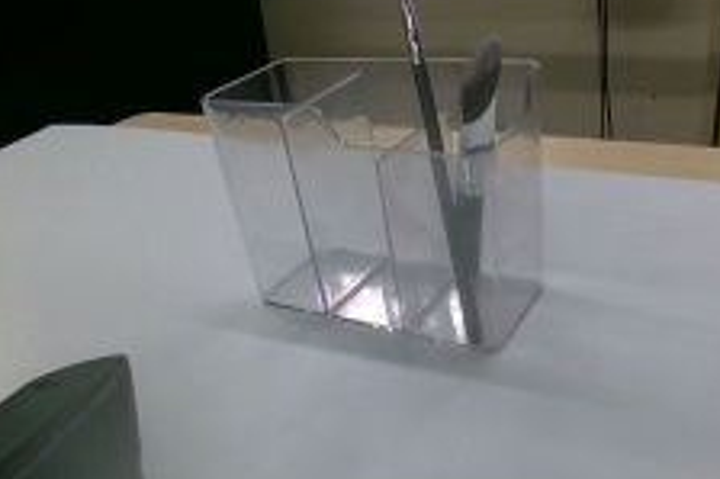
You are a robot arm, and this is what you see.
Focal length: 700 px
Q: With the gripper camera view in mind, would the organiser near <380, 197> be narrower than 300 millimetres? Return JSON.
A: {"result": true}
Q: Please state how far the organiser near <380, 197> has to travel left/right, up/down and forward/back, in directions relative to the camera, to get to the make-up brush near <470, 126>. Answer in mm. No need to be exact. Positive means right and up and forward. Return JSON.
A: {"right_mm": 31, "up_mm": 16, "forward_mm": -38}
